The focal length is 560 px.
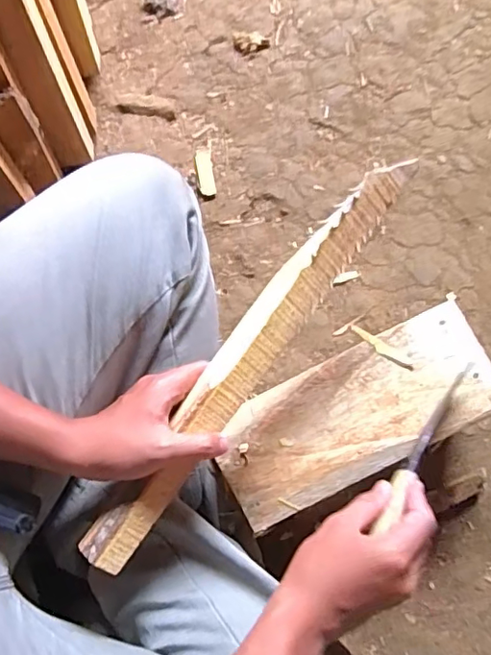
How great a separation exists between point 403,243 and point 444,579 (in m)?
0.40

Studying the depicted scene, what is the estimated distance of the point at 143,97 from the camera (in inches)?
31.26

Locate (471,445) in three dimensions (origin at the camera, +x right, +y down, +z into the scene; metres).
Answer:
(0.263, 0.140, 0.662)

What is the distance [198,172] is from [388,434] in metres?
0.43

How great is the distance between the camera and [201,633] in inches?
16.97

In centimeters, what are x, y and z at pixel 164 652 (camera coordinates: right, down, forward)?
(-6.8, 27.5, 44.2)

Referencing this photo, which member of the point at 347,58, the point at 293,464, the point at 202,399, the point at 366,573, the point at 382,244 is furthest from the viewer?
the point at 347,58

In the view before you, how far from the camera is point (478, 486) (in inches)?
24.99

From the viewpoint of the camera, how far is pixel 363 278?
2.367 ft

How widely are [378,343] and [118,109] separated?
491mm

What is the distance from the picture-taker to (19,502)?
409 millimetres

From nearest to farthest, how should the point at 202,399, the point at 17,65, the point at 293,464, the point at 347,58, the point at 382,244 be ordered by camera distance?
the point at 202,399, the point at 293,464, the point at 17,65, the point at 382,244, the point at 347,58

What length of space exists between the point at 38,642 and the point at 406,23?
2.807 feet

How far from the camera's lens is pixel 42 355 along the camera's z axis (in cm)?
44.4

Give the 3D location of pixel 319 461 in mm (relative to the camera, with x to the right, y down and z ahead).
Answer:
(70, 129, 530)

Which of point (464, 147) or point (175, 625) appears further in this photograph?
point (464, 147)

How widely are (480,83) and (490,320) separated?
325mm

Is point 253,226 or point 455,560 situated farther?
point 253,226

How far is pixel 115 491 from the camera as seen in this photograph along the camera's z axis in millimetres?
498

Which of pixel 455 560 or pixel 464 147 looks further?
pixel 464 147

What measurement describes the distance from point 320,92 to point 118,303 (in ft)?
1.56

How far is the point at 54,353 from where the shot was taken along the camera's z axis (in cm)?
44.7

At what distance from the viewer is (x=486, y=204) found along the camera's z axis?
757 mm
